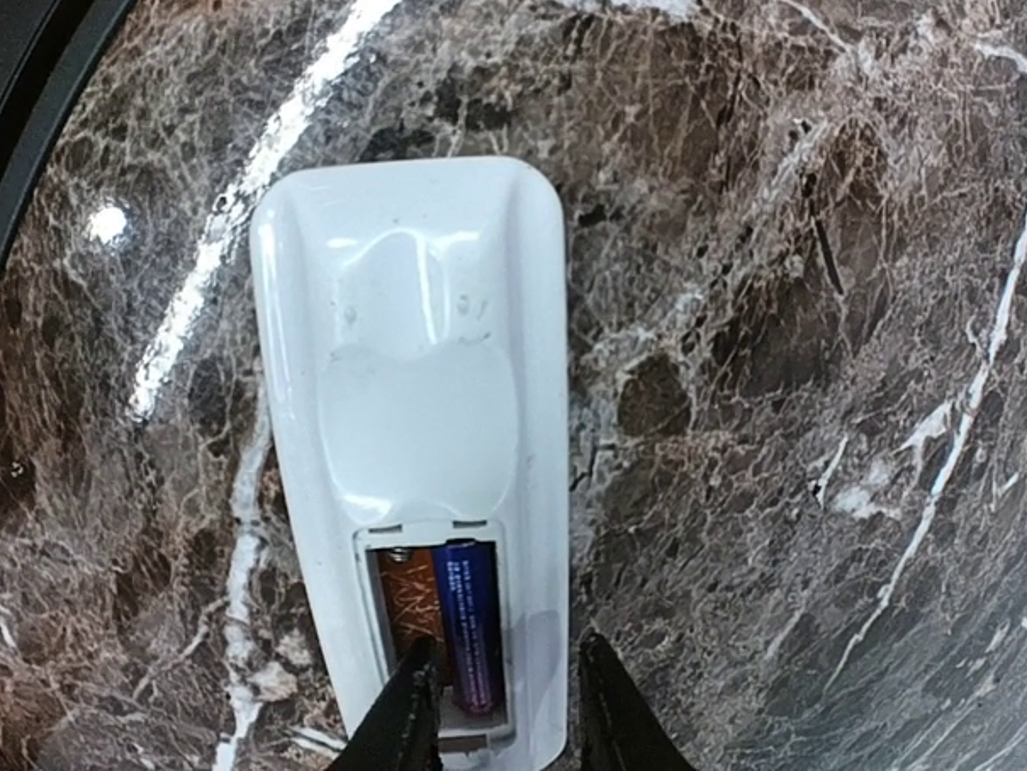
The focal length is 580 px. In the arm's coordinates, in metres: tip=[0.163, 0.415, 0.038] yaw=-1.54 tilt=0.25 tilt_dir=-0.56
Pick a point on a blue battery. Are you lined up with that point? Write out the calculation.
Blue battery: at (464, 566)
Spot straight below the gripper: (506, 645)
Gap right in the image ≈ -0.007 m
Gap up in the image ≈ 0.018 m
Image right, in the arm's axes = (cos(yaw), sin(yaw)) = (cos(-1.54), sin(-1.54)) = (0.031, -1.000)
Image up, in the arm's axes = (-sin(yaw), cos(yaw)) = (1.000, 0.031)
Move = gap right · image right + gap up · image up = -0.007 · (0.031, -1.000) + 0.018 · (1.000, 0.031) = (0.018, 0.008) m
Target = tip + move = (0.163, 0.415) + (0.018, 0.008) = (0.181, 0.423) m
Length of the move = √(0.018² + 0.008²) = 0.01970 m
Lined up (within 0.02 m)? 0.01970 < 0.02, so yes
